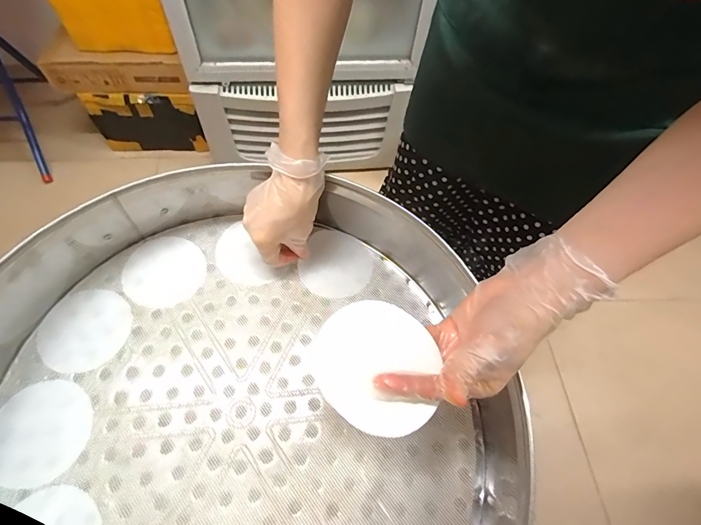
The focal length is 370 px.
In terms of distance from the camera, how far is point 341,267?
47.2 centimetres

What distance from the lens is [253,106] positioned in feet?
3.48

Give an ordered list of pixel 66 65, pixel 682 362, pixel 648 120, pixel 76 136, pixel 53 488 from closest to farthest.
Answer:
pixel 53 488 < pixel 648 120 < pixel 66 65 < pixel 682 362 < pixel 76 136

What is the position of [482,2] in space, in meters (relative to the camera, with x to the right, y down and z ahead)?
(0.144, -0.287, 0.422)

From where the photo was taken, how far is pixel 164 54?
103.7cm

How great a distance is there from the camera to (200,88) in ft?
3.29

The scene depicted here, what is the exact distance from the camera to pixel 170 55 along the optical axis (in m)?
1.04

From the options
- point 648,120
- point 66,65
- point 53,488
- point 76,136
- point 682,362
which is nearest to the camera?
point 53,488

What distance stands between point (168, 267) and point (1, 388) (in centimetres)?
20.2

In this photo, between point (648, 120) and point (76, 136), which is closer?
point (648, 120)

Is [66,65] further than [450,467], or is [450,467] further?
[66,65]

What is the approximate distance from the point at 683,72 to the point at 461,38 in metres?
0.22

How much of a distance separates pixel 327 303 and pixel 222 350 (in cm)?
13.3

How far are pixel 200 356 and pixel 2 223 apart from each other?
1267 mm

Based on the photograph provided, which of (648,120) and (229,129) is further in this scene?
(229,129)

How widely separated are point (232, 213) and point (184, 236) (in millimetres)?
69

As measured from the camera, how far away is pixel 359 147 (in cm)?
123.8

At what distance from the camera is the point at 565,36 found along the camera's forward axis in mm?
380

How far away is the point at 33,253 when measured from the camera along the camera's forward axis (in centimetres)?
35.7

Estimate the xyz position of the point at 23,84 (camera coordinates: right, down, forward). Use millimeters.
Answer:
(-1130, -613, 1232)

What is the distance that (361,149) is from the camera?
124.4cm

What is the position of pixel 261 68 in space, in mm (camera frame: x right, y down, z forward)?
(-244, -531, 1012)

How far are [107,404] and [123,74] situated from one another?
3.486ft
